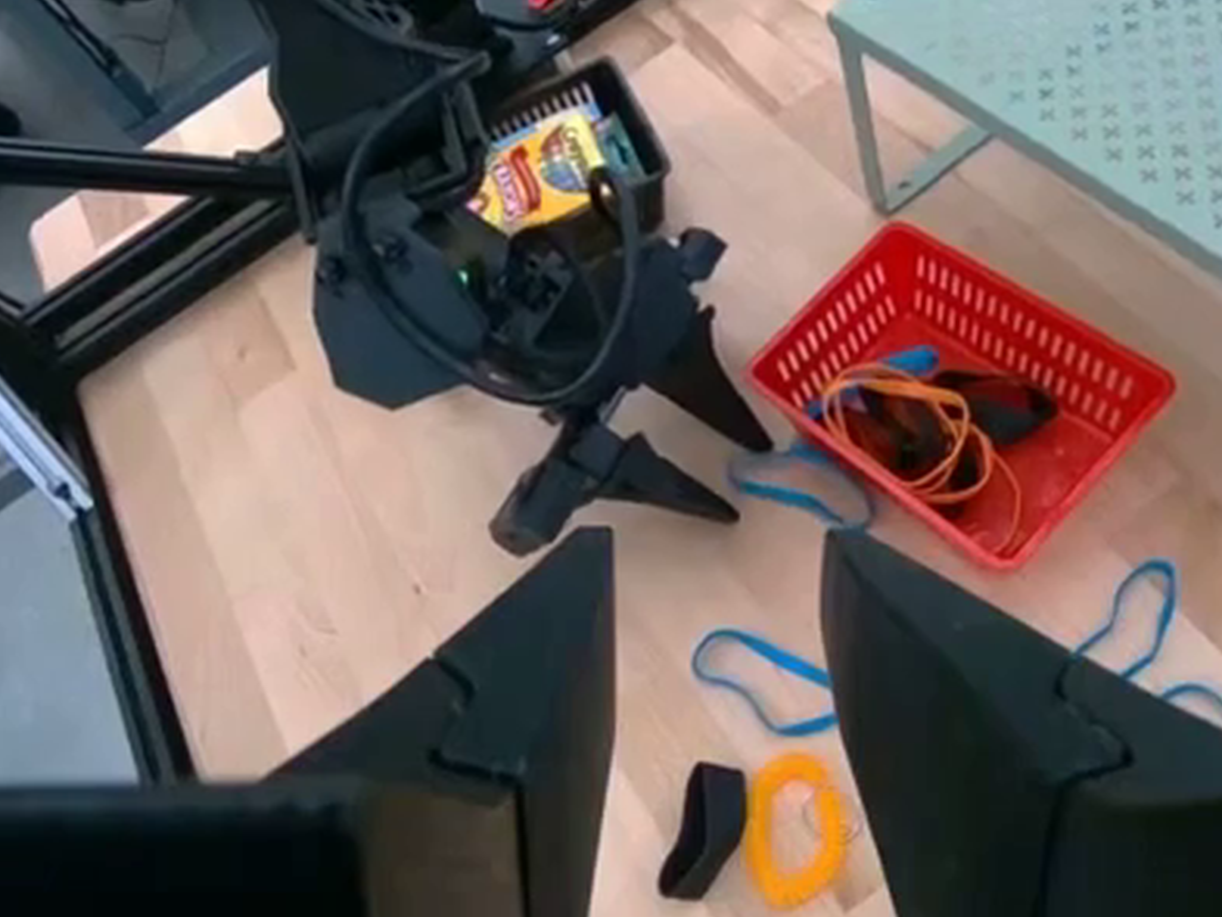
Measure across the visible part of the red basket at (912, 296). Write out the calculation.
Actual size ≈ 15.3 cm
Opposite edges: (824, 286), (1093, 482)
Size in the image = √((1093 − 824)² + (482 − 286)²) = 333 px
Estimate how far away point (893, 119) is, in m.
0.597
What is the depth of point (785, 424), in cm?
51.9
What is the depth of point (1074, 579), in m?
0.442
